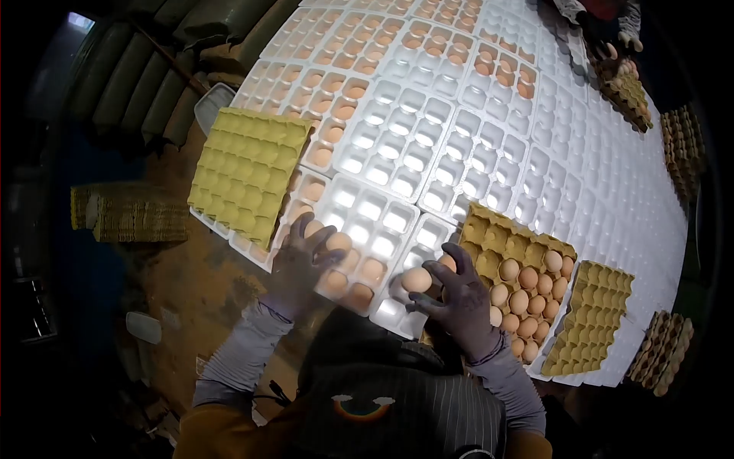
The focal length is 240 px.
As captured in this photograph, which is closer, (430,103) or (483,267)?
(483,267)

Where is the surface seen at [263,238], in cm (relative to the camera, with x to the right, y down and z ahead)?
(-19.2, 2.7, 45.8)

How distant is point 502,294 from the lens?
0.369 m

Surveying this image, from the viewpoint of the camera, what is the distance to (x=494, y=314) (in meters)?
0.363

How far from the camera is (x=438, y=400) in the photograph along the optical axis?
0.199 metres

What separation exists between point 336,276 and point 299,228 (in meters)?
0.163

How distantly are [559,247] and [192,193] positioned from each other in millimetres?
884

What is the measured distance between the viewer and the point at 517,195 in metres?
0.395

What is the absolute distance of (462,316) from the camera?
0.884 ft

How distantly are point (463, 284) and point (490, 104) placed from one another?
409 mm

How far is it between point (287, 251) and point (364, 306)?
22.1 cm

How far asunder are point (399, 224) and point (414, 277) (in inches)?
6.95

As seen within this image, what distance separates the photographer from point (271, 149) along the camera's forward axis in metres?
0.472

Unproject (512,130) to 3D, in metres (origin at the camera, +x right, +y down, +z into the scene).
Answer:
(0.339, -0.206, 0.396)

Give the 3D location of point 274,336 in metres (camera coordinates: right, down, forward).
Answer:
(-0.119, 0.160, 0.297)

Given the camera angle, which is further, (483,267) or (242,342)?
(483,267)

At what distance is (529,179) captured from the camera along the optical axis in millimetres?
438

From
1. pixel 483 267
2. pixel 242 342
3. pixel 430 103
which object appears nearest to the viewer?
pixel 242 342

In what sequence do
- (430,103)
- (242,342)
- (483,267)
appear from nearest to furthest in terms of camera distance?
(242,342)
(483,267)
(430,103)

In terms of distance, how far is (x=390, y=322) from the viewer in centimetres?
45.5

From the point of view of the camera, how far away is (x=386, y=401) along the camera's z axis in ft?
0.639

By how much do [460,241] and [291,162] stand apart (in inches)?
13.94
